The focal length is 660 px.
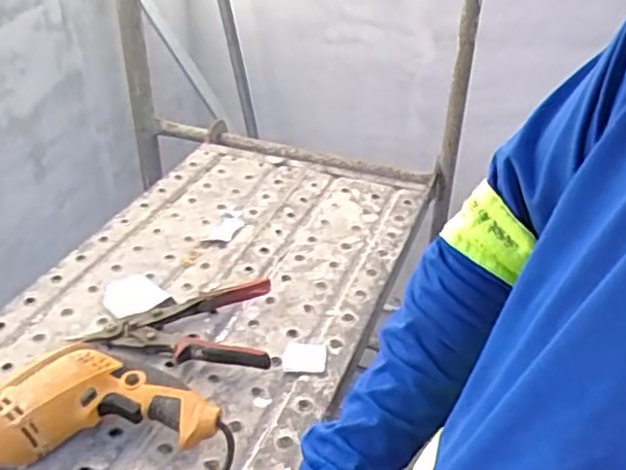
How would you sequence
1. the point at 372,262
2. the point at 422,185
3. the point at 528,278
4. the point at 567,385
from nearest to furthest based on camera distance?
1. the point at 567,385
2. the point at 528,278
3. the point at 372,262
4. the point at 422,185

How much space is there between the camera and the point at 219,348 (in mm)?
697

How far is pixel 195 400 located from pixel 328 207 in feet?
1.610

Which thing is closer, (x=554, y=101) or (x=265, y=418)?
(x=554, y=101)

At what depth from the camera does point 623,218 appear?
8.98 inches

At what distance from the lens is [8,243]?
46.96 inches

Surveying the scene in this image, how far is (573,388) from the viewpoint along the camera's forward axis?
0.220m

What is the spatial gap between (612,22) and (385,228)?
76.4 centimetres

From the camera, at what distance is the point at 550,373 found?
22.9cm

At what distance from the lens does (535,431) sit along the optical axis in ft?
0.762

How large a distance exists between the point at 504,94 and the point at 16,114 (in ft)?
3.085

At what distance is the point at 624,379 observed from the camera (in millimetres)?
203

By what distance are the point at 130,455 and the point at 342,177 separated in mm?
627

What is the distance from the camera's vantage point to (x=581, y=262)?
0.804 feet

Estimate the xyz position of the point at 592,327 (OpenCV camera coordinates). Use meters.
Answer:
(0.094, 0.031, 0.217)

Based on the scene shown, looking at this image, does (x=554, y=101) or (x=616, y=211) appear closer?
(x=616, y=211)

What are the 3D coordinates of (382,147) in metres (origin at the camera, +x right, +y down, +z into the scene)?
(0.169, -0.210, 1.598)

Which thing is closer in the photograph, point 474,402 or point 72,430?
point 474,402

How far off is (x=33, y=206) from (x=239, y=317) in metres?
0.620

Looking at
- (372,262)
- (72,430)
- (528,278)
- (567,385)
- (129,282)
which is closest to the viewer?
(567,385)

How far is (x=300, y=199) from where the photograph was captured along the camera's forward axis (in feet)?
3.461

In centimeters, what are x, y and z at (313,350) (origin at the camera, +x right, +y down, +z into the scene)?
(0.1, 13.3, 74.7)

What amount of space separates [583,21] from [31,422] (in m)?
1.268
